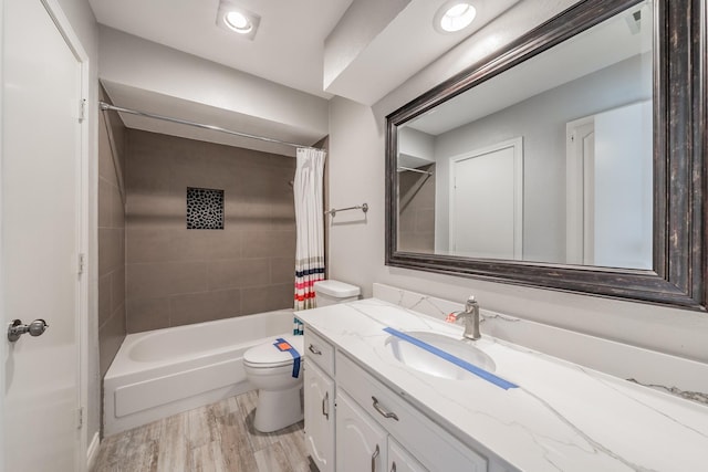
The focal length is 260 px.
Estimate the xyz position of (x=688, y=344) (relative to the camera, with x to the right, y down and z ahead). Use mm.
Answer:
(865, 280, 680)

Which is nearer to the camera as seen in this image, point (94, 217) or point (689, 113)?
point (689, 113)

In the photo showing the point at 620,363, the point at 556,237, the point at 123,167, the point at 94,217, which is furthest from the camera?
the point at 123,167

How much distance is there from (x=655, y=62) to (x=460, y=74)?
656 millimetres

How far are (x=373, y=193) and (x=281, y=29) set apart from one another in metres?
1.11

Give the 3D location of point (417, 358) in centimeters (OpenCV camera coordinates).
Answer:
(27, 52, 112)

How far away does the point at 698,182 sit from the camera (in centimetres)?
65

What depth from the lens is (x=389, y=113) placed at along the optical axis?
63.8 inches

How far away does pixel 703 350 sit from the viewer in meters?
0.66

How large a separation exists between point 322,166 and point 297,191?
32 cm

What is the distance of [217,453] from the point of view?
149 centimetres

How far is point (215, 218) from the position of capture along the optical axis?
2576mm

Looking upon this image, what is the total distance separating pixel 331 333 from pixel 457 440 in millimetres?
621

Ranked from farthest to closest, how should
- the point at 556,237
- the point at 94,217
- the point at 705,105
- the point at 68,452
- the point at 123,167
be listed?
1. the point at 123,167
2. the point at 94,217
3. the point at 68,452
4. the point at 556,237
5. the point at 705,105

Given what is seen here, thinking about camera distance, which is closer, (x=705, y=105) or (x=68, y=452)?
(x=705, y=105)

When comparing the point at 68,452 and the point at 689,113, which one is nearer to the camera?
the point at 689,113

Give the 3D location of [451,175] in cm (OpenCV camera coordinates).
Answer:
(49, -30, 131)

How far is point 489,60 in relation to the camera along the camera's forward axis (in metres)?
1.10

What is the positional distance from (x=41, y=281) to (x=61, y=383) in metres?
0.47

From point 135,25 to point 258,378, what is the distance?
222 cm

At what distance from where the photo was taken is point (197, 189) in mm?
2494

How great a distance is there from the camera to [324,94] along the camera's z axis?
224cm

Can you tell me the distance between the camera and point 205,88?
5.94 feet
